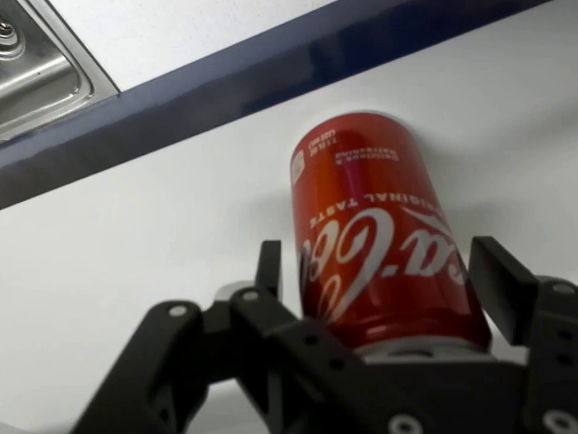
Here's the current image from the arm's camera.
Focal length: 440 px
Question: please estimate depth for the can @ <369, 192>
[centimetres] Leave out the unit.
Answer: 15

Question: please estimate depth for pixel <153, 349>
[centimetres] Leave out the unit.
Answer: 10

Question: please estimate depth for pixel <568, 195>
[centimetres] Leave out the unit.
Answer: 22

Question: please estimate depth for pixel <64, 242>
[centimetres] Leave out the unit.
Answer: 23

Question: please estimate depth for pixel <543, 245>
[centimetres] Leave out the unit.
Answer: 24

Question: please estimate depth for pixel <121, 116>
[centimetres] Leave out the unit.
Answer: 22

